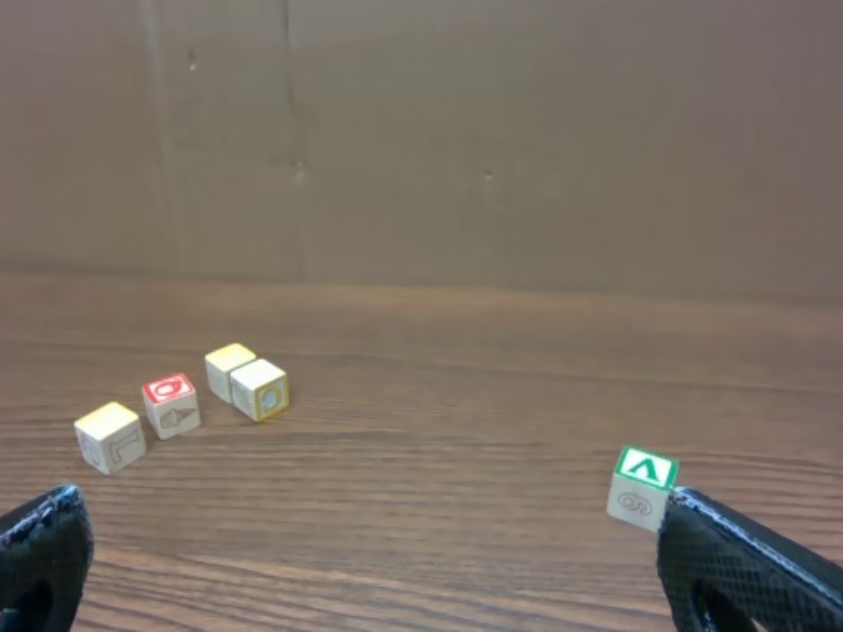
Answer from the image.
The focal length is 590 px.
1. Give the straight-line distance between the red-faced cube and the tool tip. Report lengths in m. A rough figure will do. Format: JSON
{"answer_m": 0.34}
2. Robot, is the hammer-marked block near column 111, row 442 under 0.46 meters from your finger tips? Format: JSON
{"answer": true}
